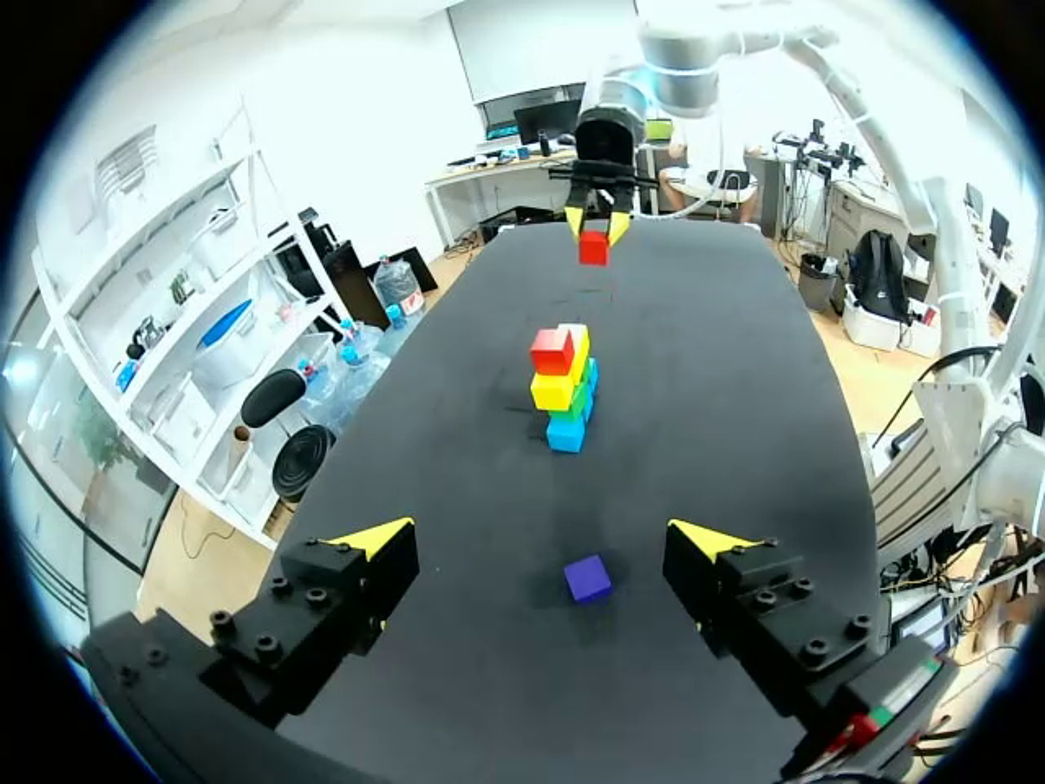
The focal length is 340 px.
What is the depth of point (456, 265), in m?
2.636
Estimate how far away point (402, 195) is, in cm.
229.3
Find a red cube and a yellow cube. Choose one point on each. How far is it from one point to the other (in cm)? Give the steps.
Red cube: at (552, 343), depth ≈ 29.6 cm
Yellow cube: at (552, 391), depth ≈ 30.3 cm
Offset across the image ≈ 4.1 cm
Depth offset = 30.3 - 29.6 = 0.7 cm
Straight-line distance = √(offset across the image² + depth offset²) = √(4.1² + 0.7²) = 4.2 cm
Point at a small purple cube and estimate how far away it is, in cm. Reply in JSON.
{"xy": [585, 575], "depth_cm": 24.1}
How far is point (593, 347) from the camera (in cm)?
46.3
